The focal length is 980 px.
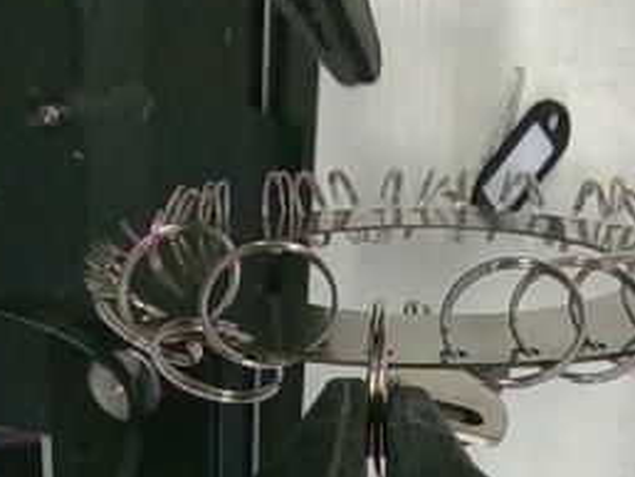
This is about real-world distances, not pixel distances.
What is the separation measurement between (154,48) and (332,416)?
256 millimetres

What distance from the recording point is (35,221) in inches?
15.24

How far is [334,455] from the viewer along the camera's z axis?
0.357 feet

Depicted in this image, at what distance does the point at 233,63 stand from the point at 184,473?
0.159 metres

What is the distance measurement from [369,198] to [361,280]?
0.031 metres

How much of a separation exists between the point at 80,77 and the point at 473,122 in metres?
0.145

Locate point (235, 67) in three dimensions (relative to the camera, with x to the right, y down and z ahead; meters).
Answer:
(-0.028, -0.060, 0.351)

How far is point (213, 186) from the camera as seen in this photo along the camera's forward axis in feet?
1.146

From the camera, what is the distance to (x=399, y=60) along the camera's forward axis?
1.093 feet

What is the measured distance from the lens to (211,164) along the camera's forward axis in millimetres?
362

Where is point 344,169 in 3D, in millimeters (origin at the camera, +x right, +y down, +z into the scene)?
(10, -25, 351)

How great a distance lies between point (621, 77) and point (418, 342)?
0.649ft

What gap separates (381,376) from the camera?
0.142m

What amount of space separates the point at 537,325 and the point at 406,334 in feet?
0.067

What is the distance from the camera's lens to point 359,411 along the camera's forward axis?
5.05 inches

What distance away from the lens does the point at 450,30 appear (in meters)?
0.326

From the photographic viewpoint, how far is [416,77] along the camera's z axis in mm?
333

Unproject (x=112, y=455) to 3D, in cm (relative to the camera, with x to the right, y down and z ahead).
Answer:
(-8.1, 8.7, 39.1)
